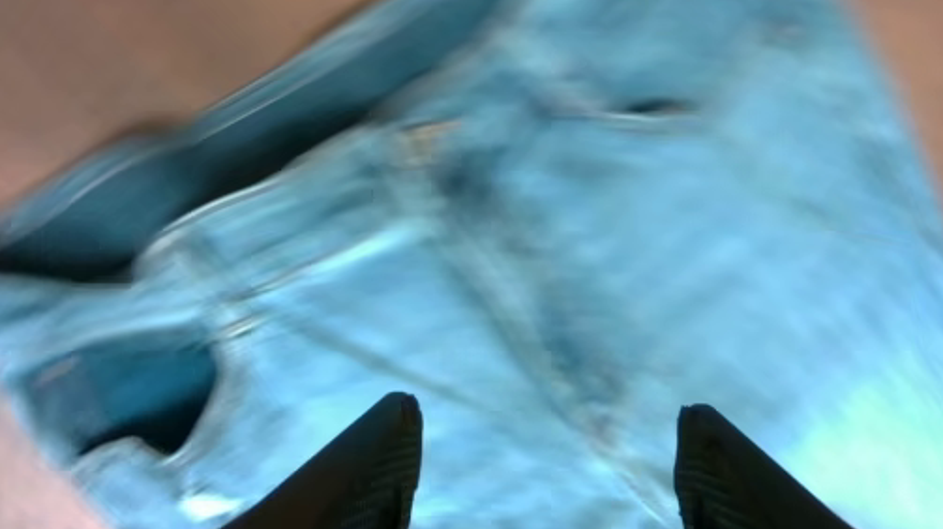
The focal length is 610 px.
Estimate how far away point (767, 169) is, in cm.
31.7
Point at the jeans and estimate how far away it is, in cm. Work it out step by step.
Pixel: (557, 211)
Opposite edges: (6, 211), (939, 206)
Apparent span = √((939 - 6)² + (211 - 206)²) = 933 px
True span ≈ 45.3 cm
Distance from the camera = focal length · true span / apparent span = 610 · 45.3 / 933 = 29.6 cm
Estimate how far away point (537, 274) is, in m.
0.299
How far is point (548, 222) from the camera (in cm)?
29.4
